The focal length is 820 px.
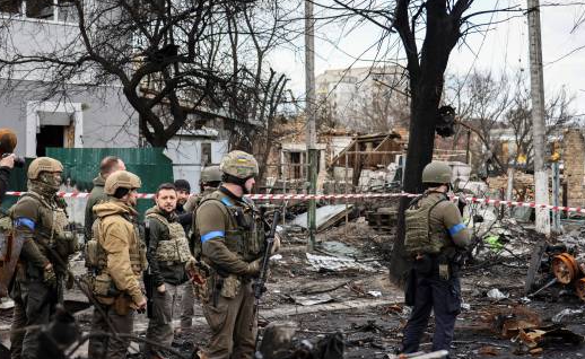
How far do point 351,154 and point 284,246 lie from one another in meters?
18.5

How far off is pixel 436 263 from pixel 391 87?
4787 millimetres

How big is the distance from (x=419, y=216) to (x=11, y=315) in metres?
5.26

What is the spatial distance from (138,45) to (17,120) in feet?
16.4

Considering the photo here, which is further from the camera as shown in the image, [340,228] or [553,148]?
[553,148]

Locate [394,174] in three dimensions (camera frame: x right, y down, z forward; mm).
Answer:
(3552, -177, 28513)

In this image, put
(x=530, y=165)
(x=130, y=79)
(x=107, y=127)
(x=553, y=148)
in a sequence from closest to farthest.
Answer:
(x=130, y=79) < (x=107, y=127) < (x=553, y=148) < (x=530, y=165)

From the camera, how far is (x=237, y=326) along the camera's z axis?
21.4 ft

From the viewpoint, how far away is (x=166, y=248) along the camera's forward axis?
780cm

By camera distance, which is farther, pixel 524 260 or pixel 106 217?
pixel 524 260

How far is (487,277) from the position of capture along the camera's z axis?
1442cm

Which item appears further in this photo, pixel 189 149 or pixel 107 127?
pixel 189 149

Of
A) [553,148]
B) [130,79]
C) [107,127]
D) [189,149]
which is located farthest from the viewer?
[553,148]

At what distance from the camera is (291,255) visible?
1637 cm

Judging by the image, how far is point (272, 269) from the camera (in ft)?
47.7

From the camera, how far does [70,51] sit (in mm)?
16359

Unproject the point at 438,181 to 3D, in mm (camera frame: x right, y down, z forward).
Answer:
(1369, 16, 7687)

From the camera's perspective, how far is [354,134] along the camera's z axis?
40983mm

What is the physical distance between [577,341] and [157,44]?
8510 millimetres

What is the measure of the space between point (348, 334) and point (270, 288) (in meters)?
3.44

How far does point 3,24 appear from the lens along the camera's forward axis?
52.8 feet

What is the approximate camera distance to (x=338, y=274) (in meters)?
14.4

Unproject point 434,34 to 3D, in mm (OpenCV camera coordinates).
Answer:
(2125, -2177, 12304)
